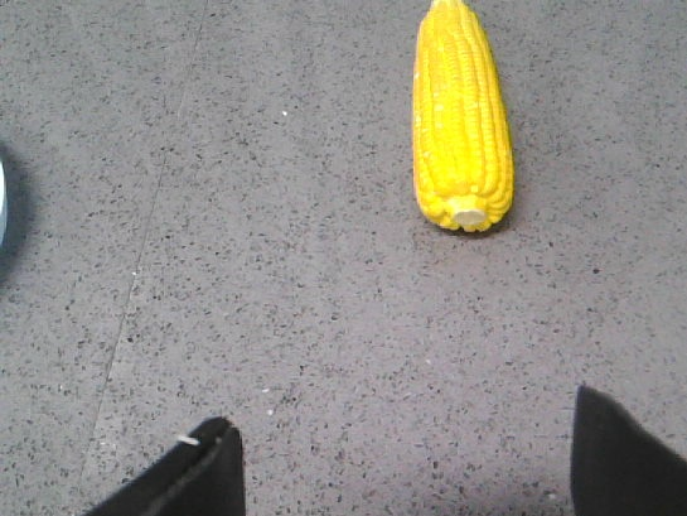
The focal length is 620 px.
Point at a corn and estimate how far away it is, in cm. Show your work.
Location: (460, 131)
Edges: (412, 117), (504, 113)
Span in pixels = sqrt((504 - 412)^2 + (117 - 113)^2) = 92 px
True span: about 4.9 cm
Distance from the camera = focal length * true span / span in pixels = 620 * 4.9 / 92 = 33.0 cm
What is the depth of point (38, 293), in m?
0.311
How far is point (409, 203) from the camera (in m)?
0.347
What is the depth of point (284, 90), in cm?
39.2
